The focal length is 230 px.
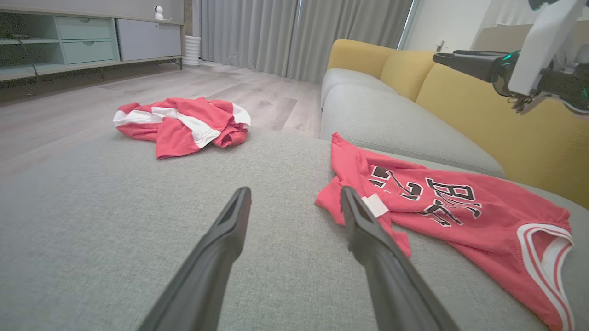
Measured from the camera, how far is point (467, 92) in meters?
1.019

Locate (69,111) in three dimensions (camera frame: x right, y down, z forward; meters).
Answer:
(-1.309, -0.376, 1.241)

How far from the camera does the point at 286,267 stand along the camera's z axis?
0.209m

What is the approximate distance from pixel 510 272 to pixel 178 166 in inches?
16.21

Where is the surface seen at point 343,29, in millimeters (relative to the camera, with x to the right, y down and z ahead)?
(704, -2106, 3190)

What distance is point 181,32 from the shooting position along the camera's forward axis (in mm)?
2467

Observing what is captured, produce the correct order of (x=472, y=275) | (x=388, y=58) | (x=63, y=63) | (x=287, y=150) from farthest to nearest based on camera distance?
(x=388, y=58) → (x=63, y=63) → (x=287, y=150) → (x=472, y=275)

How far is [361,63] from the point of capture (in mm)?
2580

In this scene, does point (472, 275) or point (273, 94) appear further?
point (273, 94)

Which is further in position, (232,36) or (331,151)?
(232,36)

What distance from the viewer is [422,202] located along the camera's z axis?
0.936ft

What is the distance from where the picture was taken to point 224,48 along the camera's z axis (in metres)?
3.503

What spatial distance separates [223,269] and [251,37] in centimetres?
399.3

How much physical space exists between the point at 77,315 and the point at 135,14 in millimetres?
3047

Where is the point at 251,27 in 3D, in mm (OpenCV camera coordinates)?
(-644, -2226, 3317)

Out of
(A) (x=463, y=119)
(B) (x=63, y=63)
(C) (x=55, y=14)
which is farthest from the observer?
(B) (x=63, y=63)

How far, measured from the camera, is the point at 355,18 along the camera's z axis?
3.108 metres

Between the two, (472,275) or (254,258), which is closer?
(254,258)

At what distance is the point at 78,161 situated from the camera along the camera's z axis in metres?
0.295

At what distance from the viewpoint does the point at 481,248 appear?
242 mm

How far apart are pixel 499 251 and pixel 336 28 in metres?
3.706

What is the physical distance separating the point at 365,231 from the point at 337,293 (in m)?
0.149

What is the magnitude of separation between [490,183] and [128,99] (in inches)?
78.56
